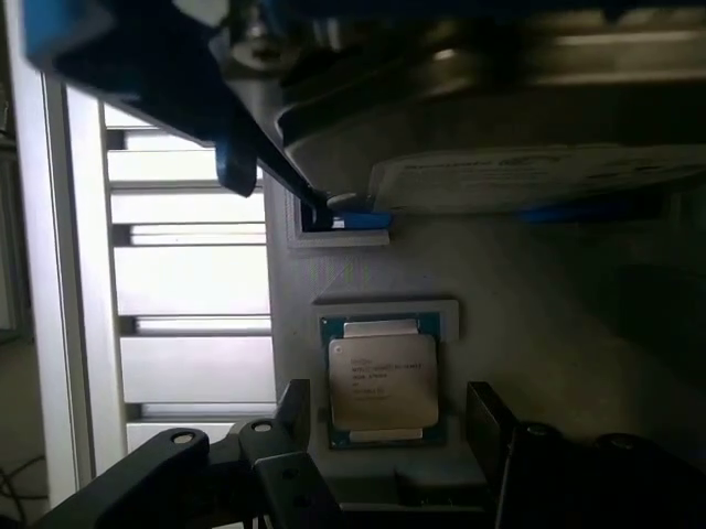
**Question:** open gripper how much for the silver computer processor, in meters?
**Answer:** ~0.042 metres

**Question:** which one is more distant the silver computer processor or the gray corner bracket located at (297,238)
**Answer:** The silver computer processor

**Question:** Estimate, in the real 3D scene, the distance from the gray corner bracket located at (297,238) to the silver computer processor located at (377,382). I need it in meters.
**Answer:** ~0.067 metres

